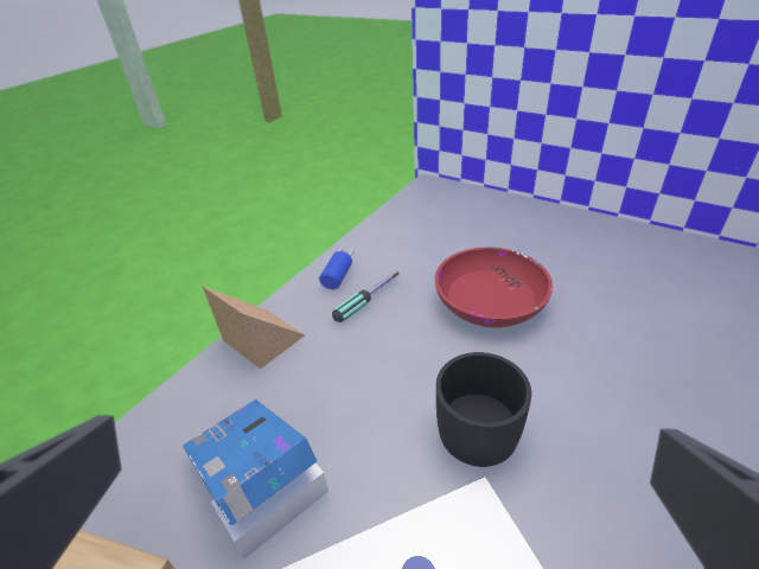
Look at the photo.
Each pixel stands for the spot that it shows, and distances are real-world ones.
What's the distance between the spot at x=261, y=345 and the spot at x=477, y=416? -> Around 0.182 m
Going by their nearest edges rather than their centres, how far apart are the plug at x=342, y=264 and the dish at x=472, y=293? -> Around 0.095 m
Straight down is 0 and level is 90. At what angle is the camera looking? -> Around 51°
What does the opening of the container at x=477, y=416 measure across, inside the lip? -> Around 0.056 m
